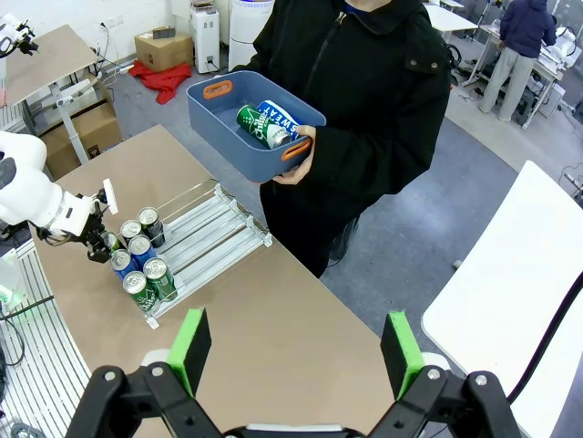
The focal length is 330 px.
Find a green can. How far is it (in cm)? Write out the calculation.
Pixel: (256, 122)
Edge pixels: (255, 137), (270, 119)
Span in the image = sqrt((270 - 255)^2 + (137 - 119)^2) = 23 px
Real span: about 5.0 cm
Distance from the camera = focal length * real span / span in the image = 330 * 5.0 / 23 = 71.7 cm
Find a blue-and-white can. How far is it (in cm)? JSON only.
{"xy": [276, 113], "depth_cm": 68.5}
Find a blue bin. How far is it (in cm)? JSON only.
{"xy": [215, 99], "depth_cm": 73.0}
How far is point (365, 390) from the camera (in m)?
0.67
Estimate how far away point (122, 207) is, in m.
0.89
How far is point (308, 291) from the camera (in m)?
0.81
